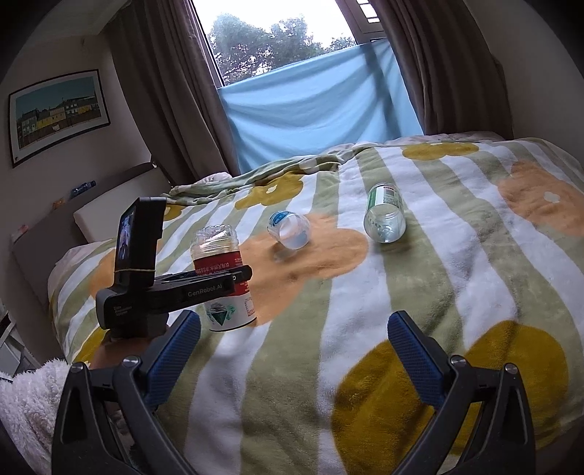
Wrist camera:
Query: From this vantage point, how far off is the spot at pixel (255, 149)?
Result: The camera is 1255 millimeters from the spot at pixel (255, 149).
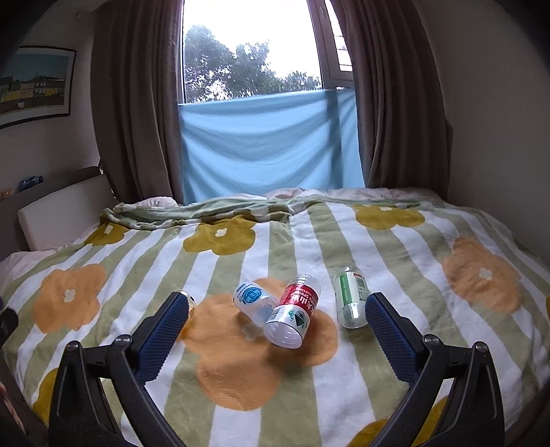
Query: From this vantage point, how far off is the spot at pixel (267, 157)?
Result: The camera is 1157 millimeters from the spot at pixel (267, 157).
